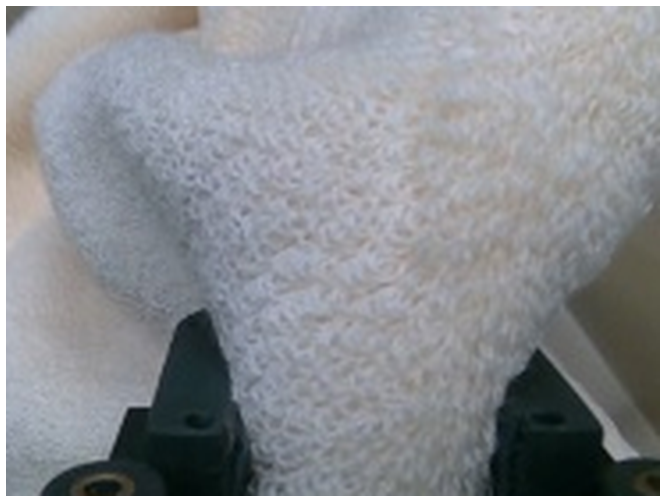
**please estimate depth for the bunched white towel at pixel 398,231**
8.5 cm

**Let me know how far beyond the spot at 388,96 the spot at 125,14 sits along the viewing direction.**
13.5 cm

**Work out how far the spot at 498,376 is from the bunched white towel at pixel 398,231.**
2.0 cm

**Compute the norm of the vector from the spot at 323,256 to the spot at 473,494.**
3.1 cm

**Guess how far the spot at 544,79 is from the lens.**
8.9 cm

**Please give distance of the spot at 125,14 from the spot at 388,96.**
15.9 cm

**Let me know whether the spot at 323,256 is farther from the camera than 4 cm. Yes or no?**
yes

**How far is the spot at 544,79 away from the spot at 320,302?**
3.5 cm

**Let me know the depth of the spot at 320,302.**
8.5 cm

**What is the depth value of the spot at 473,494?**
8.5 cm

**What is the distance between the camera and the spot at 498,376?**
8.7 cm

